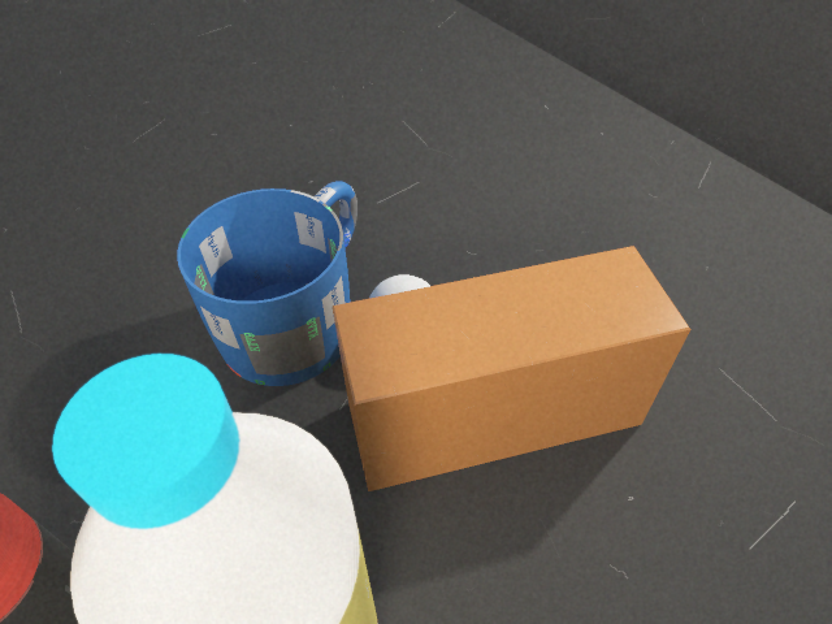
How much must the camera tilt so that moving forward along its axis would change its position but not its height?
50°.
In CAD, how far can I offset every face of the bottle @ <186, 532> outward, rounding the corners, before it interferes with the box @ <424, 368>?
3.6 centimetres.
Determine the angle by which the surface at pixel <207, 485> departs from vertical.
0°.
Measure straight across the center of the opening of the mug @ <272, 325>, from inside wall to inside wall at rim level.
7.5 centimetres.
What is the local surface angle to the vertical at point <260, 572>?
31°.
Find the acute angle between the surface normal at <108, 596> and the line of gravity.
59°.
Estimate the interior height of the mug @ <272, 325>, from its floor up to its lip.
6.7 centimetres.
